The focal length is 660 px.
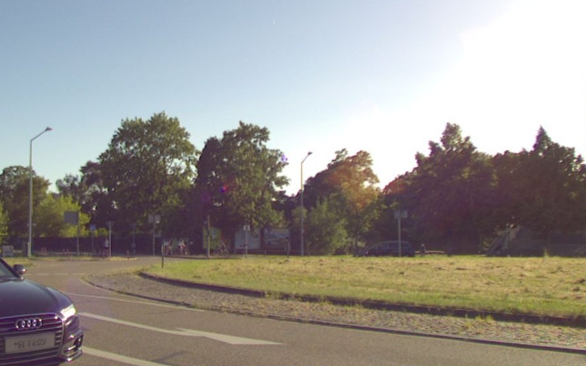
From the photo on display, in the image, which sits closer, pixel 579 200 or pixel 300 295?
pixel 300 295

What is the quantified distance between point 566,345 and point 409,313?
10.6ft

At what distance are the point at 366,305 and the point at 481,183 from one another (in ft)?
197

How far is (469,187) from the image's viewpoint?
2660 inches

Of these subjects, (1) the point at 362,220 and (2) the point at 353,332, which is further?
(1) the point at 362,220

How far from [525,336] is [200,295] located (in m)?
7.57

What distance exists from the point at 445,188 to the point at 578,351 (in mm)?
62165

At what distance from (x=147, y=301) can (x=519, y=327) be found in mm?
7656

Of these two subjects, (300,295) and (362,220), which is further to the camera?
(362,220)

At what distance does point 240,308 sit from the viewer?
41.7ft

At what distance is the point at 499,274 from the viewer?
72.0ft

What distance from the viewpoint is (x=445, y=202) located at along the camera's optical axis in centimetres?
6811

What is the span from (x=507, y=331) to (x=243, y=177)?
68.3m

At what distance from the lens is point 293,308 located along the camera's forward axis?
1256cm

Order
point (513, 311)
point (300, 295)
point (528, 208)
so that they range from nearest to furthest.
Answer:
point (513, 311) < point (300, 295) < point (528, 208)

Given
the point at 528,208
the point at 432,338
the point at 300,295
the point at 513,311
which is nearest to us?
the point at 432,338

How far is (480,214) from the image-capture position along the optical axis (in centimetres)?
6675

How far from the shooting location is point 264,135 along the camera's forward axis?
264ft

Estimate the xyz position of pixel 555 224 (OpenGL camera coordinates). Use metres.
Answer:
(23.15, -3.84, -66.92)

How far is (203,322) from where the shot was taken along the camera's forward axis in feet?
36.2

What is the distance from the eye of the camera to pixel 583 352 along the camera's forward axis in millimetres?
8878

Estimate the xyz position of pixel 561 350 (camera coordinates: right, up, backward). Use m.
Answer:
(3.21, -2.02, -9.02)

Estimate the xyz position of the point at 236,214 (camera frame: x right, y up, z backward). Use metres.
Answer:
(-6.76, -3.69, -79.45)
